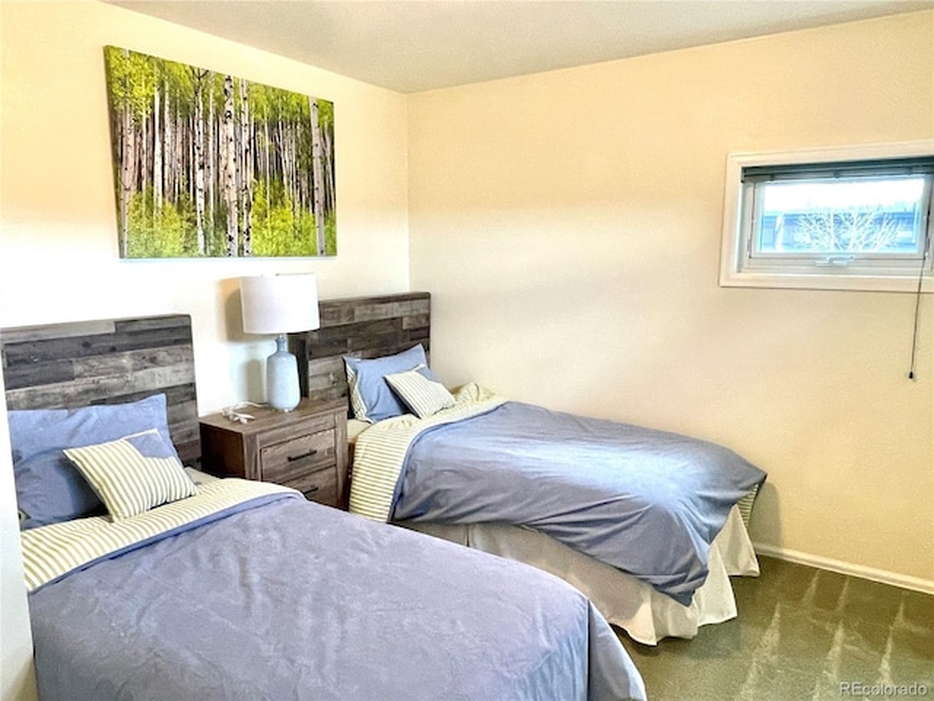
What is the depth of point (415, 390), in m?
3.39
